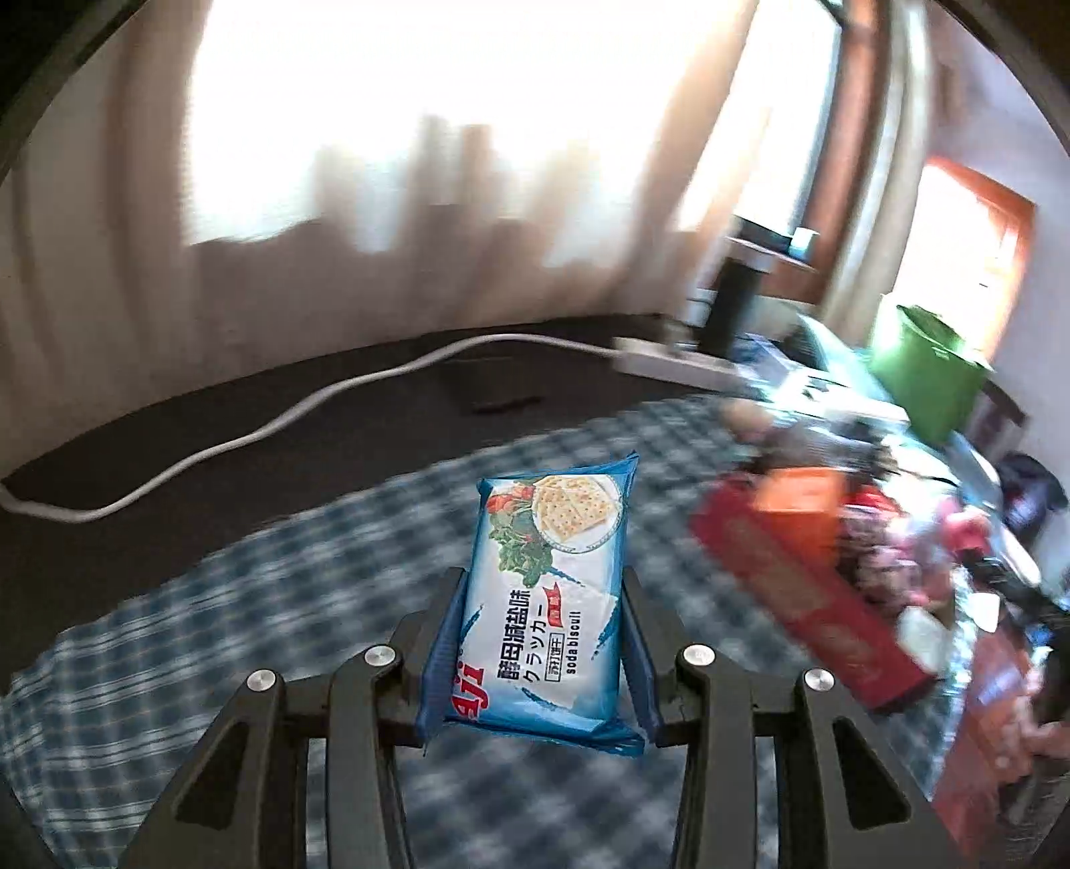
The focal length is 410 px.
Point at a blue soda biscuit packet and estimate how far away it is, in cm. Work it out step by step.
Pixel: (540, 626)
Edges: (464, 608), (619, 604)
Apparent size = sqrt((619 - 464)^2 + (608 - 604)^2) = 155 px
Real size ≈ 4.1 cm
Depth = focal length * real size / apparent size = 410 * 4.1 / 155 = 10.8 cm
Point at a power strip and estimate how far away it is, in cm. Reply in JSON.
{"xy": [636, 357], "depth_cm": 46.6}
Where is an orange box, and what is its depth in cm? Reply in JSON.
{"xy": [800, 502], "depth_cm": 23.4}
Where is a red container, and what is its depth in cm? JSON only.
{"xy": [800, 589], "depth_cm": 22.7}
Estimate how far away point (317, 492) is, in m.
0.268
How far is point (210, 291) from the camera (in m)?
0.276
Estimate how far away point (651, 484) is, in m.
0.330
